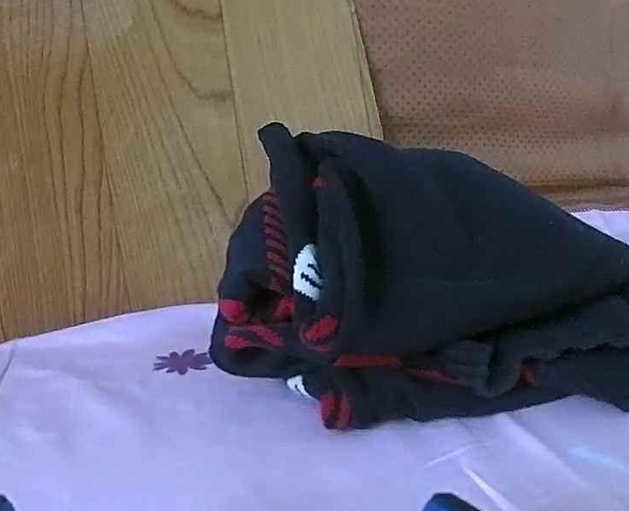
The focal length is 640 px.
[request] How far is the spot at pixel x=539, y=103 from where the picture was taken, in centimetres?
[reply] 50.5 cm
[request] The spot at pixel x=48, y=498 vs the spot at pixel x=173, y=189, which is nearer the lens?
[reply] the spot at pixel x=48, y=498
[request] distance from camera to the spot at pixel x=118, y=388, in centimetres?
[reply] 30.8 cm
